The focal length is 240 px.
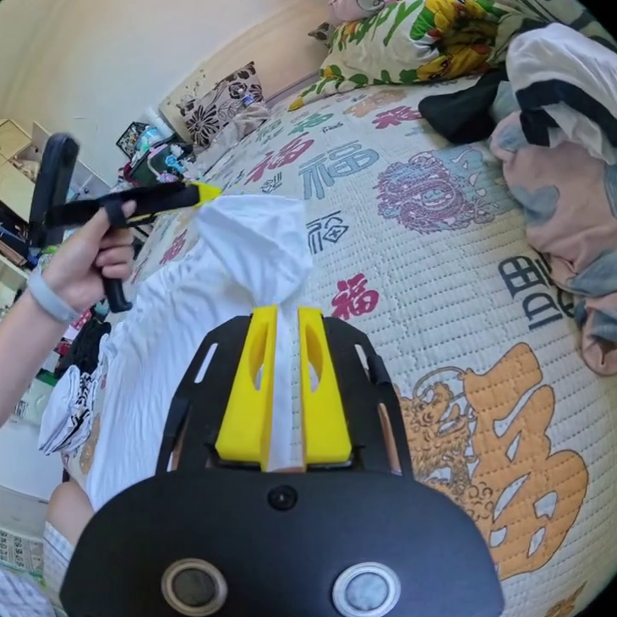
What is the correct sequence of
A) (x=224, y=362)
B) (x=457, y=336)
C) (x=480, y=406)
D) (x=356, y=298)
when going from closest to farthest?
1. (x=224, y=362)
2. (x=480, y=406)
3. (x=457, y=336)
4. (x=356, y=298)

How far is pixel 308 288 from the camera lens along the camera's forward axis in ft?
0.81

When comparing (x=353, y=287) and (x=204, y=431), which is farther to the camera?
(x=353, y=287)

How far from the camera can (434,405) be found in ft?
0.45

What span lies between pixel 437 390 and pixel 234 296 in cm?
25.7

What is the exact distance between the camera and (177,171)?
52.67 inches

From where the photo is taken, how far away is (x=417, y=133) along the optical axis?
0.990ft

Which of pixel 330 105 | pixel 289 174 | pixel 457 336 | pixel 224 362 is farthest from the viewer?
pixel 330 105

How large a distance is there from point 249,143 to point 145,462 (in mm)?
1123

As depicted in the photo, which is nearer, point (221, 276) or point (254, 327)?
point (254, 327)

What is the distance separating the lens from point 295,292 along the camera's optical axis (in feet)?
0.83

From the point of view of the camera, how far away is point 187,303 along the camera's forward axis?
36.5cm

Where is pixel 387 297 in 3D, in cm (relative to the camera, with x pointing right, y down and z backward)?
(6.7, -0.9, -19.6)

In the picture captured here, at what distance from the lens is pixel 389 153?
304 millimetres

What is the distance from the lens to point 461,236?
188 millimetres

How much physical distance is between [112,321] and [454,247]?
892 millimetres

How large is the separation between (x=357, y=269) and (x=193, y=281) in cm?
30.2

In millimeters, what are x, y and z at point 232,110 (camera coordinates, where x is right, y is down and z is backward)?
(-431, -1212, -1102)

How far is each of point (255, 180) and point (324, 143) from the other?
181 millimetres

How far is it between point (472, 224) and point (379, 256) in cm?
9.7

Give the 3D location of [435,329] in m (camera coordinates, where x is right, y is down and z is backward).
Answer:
(0.094, 0.015, -0.162)

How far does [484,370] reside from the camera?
13.1cm

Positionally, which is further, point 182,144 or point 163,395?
point 182,144
